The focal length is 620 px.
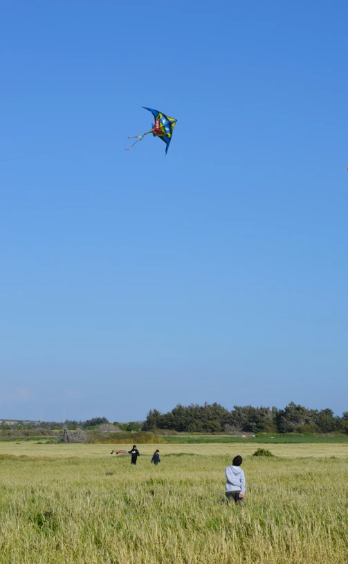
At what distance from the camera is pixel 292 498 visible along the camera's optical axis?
581 inches

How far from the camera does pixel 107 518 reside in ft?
39.2

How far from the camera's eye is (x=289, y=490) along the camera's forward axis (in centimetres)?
1798

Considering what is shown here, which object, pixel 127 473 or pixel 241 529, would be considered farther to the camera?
pixel 127 473

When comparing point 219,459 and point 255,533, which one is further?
point 219,459

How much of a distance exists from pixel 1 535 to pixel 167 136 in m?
14.2

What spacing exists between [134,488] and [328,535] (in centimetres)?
953

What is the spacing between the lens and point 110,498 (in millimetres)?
15039

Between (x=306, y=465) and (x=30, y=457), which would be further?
(x=30, y=457)

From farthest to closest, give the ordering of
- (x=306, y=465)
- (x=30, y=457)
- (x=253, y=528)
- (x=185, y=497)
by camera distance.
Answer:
(x=30, y=457) > (x=306, y=465) > (x=185, y=497) > (x=253, y=528)

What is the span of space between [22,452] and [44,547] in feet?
180

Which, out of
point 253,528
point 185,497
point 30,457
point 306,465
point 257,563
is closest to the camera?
point 257,563

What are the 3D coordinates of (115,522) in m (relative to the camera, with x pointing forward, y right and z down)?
(11.71, -1.09, 4.50)

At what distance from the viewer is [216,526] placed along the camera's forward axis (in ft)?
35.9

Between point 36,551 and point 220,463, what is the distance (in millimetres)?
28279

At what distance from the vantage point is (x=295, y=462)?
37.7 metres

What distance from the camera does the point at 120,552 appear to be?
934cm

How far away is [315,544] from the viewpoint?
376 inches

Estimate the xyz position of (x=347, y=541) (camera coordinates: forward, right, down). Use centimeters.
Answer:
(988, 275, 411)

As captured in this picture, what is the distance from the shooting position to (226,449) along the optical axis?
209 feet

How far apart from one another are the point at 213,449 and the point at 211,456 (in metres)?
19.3

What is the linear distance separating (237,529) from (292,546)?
4.42ft

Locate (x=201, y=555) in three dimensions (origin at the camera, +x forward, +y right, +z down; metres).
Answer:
(9.08, 0.40, 3.97)
